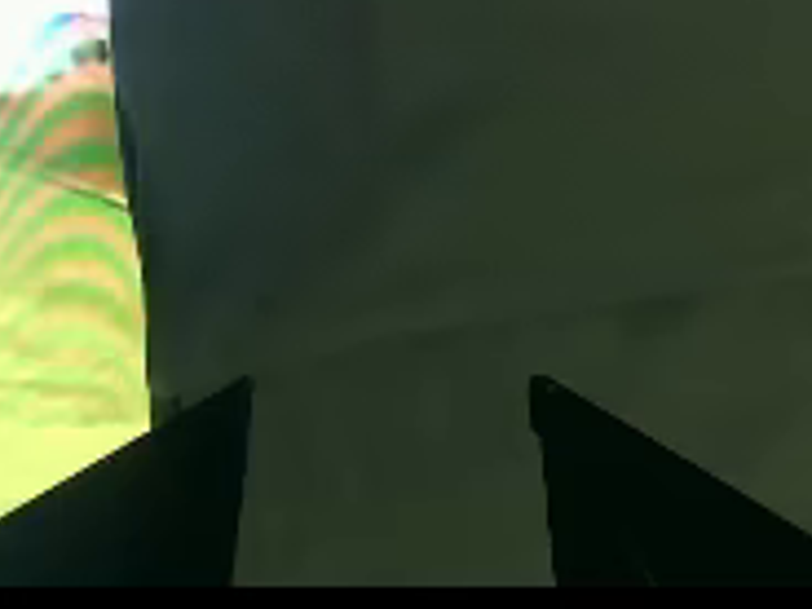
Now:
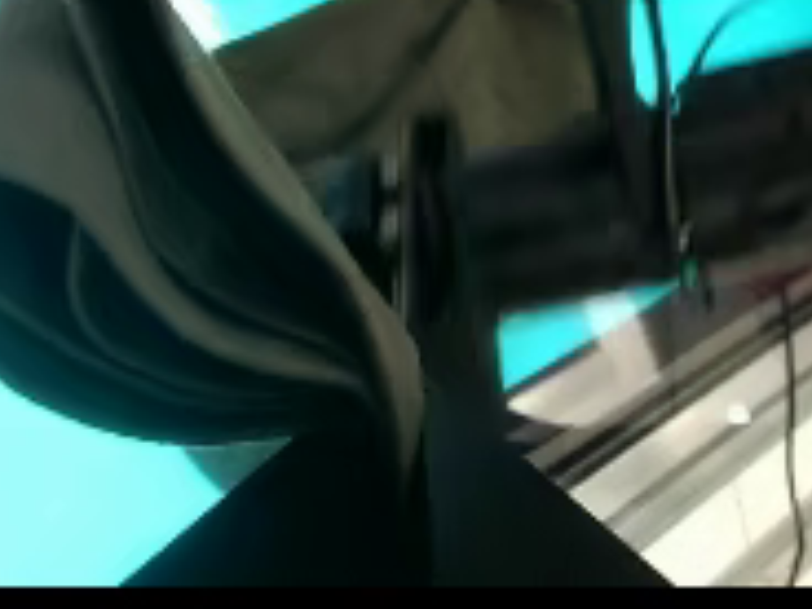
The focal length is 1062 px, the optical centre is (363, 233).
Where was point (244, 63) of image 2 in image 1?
out of view
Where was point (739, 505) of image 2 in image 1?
out of view
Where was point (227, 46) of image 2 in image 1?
out of view
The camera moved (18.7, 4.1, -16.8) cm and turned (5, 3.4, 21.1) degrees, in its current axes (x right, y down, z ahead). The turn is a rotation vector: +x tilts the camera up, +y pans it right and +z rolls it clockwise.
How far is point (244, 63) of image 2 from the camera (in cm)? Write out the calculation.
In image 1: out of view, so can't triangulate
Depth ≈ 47.9 cm
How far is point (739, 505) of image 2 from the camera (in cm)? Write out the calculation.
In image 1: out of view, so can't triangulate
Depth ≈ 59.2 cm
